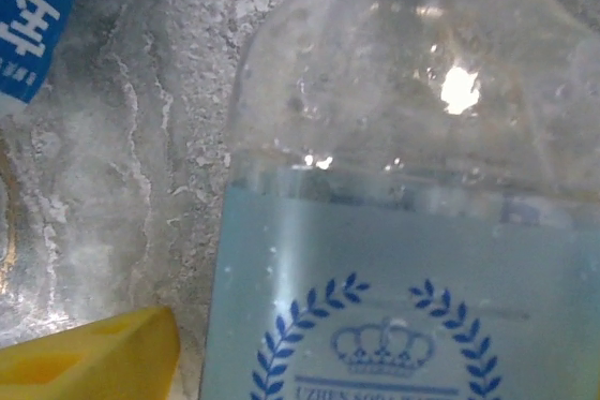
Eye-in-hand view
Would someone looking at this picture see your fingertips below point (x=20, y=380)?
no

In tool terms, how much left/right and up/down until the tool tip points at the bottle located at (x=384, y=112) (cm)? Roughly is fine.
right 1 and up 4

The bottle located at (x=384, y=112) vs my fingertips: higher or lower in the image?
higher

